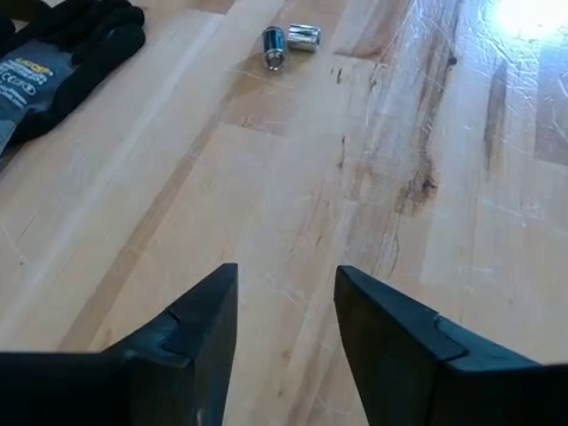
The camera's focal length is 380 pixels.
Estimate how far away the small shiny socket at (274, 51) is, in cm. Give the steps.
Physical size ≈ 3.0 cm
Opposite edges: (273, 26), (276, 70)
Apparent size = sqrt((276 - 273)^2 + (70 - 26)^2) = 44 px
Depth = focal length * physical size / apparent size = 380 * 3.0 / 44 = 25.9 cm
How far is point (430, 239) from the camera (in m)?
0.188
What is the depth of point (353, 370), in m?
0.090
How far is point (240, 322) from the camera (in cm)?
17.7
